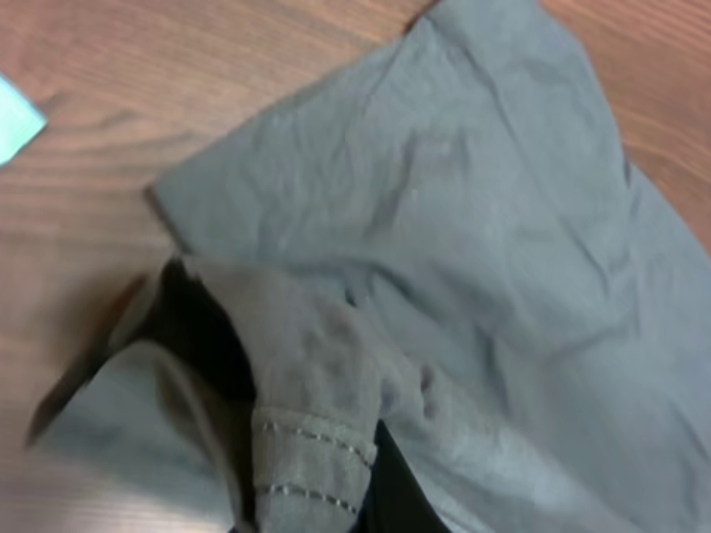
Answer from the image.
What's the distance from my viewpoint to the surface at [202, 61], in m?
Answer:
~0.267 meters
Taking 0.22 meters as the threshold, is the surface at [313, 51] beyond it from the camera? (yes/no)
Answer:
Yes
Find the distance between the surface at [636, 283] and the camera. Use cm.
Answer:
~37.7 centimeters
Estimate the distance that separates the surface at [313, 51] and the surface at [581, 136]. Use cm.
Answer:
~20.6 centimeters
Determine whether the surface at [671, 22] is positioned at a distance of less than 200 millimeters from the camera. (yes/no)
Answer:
No
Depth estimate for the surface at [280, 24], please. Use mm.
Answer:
~283 millimeters
